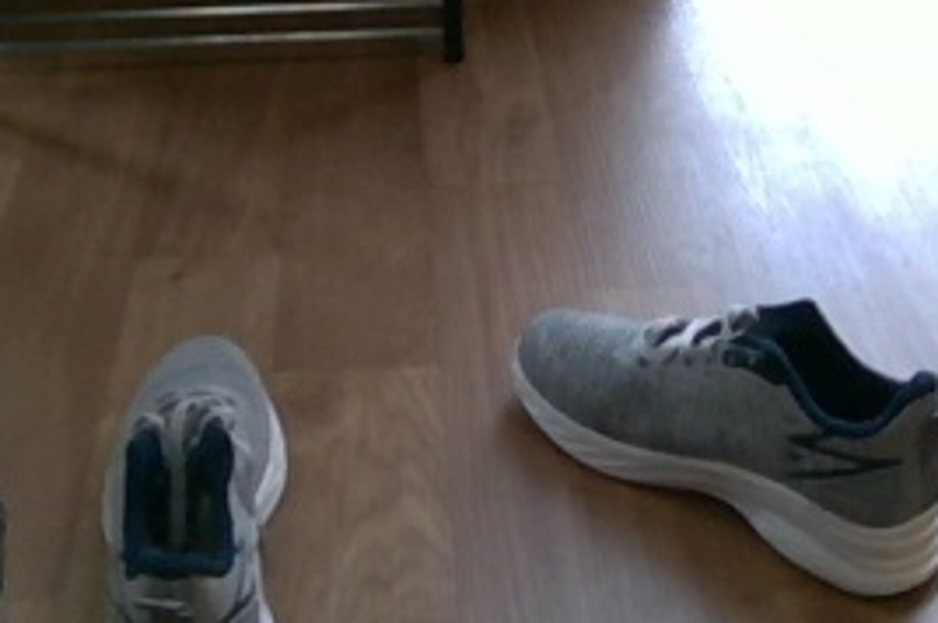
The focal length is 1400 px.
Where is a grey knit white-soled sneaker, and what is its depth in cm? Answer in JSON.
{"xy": [743, 407], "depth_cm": 72.8}
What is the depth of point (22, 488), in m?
0.80
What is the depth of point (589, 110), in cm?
117.8
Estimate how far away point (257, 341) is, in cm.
91.0
